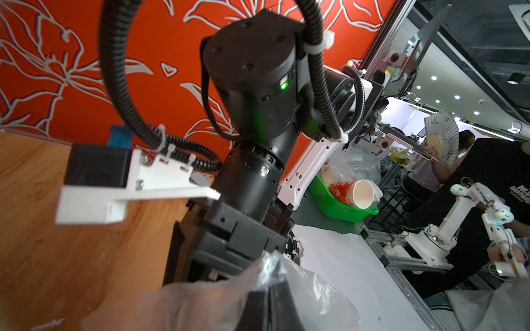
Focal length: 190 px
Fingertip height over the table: 299 mm.
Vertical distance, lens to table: 379 mm.
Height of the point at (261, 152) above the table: 314 mm.
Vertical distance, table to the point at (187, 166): 288 mm.
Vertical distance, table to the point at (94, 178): 282 mm.
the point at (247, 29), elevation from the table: 391 mm.
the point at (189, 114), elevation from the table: 145 mm.
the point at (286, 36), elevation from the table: 397 mm.
